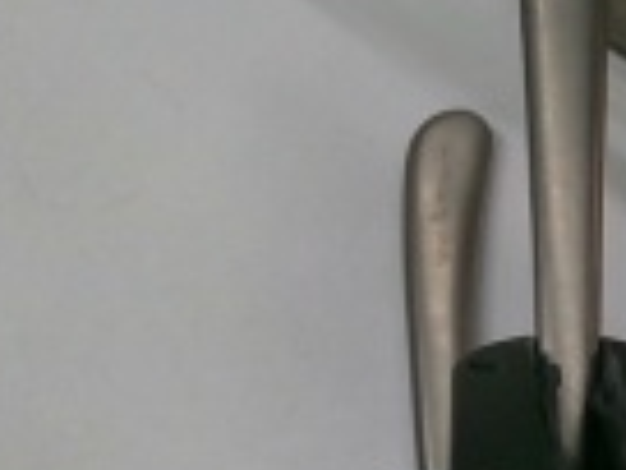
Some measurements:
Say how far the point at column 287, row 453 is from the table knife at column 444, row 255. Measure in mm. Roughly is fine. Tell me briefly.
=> Approximately 50 mm.
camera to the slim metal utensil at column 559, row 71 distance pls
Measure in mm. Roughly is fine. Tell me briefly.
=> Looks like 102 mm.
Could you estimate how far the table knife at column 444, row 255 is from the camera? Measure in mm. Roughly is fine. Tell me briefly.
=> 203 mm or so.
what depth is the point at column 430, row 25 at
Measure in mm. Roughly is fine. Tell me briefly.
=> Around 240 mm.
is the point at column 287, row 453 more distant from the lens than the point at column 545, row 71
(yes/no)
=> yes
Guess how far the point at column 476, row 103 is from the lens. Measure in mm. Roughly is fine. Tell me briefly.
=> Roughly 225 mm from the viewpoint.
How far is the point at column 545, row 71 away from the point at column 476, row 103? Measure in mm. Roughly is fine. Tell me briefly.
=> ~124 mm
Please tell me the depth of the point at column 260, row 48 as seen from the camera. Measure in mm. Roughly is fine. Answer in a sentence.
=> It's 247 mm away.
